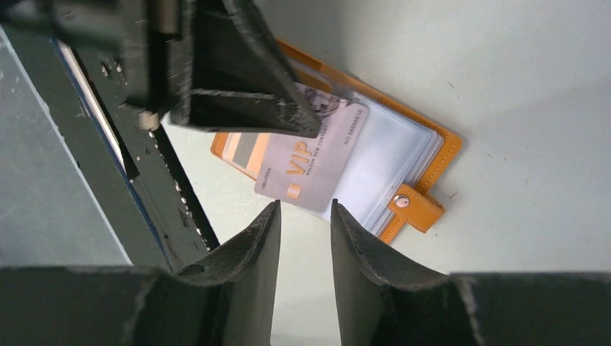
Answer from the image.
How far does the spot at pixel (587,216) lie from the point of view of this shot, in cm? Depth: 17.9 centimeters.
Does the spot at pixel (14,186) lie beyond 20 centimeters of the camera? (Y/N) Y
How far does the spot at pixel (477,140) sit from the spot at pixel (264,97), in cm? Just about 13.0 centimeters.
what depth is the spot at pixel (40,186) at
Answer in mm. The camera is 373 millimeters from the spot at pixel (40,186).
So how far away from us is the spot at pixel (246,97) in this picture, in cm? Estimated at 17.7 centimeters.
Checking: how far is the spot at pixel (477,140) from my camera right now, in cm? Approximately 18.7 centimeters.
